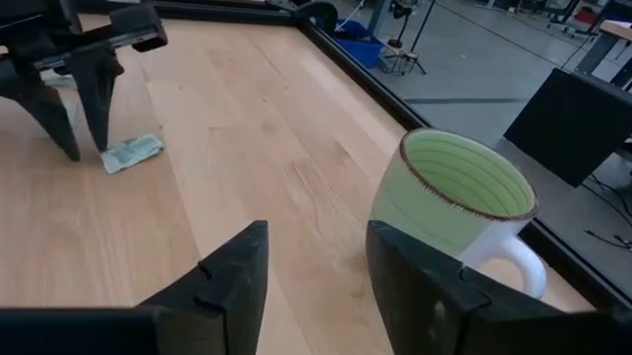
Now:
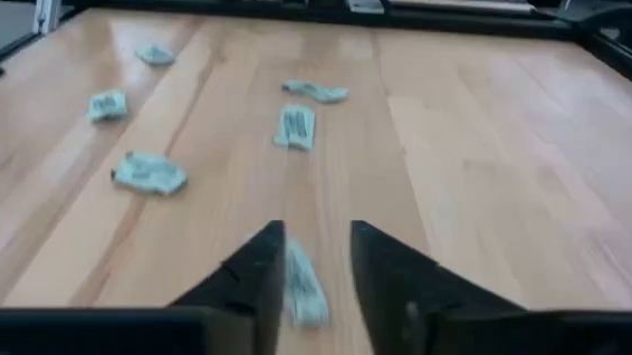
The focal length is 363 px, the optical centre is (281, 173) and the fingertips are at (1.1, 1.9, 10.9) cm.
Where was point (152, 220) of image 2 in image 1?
out of view
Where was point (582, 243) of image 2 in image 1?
[285, 171]
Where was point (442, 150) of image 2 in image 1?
[193, 121]
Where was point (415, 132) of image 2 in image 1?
[171, 109]
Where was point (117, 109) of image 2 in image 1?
out of view
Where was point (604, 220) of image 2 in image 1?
[300, 153]
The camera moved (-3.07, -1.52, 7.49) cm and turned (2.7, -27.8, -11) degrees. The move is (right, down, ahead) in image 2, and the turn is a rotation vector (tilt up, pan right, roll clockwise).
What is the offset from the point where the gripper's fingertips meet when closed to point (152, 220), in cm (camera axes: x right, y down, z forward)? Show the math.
Match in image 1: out of view, so can't triangulate
Depth by eye ≈ 23.0 cm
Right of the camera = (x - centre x) * depth / focal length = (152 - 281) * 23.0 / 363 = -8.2 cm
Down from the camera = (y - centre y) * depth / focal length = (220 - 173) * 23.0 / 363 = 3.0 cm
Offset = (right, down, depth) - fingertips = (-8.2, 3.0, 23.0) - (1.1, 1.9, 10.9) = (-9.3, 1.1, 12.1) cm
Between the fingers? no
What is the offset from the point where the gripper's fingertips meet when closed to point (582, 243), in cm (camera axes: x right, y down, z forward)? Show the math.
Match in image 1: (285, 171)
Lens distortion: small
Corrected for the turn = (285, 171) rotated by (-2.7, 27.8, 11) degrees = (475, 209)
Disparity in x = 475 - 582 = -107 px
Pixels from centre = 475 - 281 = 194 px
Depth = (focal length * move right - pixels from centre * move ahead) / disparity = (363 * (-3.07) - 194 * 7.49) / (-107) = (-1114.41 - 1453.06) / (-107) = -2567.47 / (-107) = 24.0 cm
Right of the camera ≈ 20.2 cm
Down from the camera ≈ 4.7 cm
Offset = (right, down, depth) - fingertips = (20.2, 4.7, 24.0) - (1.1, 1.9, 10.9) = (19.1, 2.8, 13.1) cm
Between the fingers? no
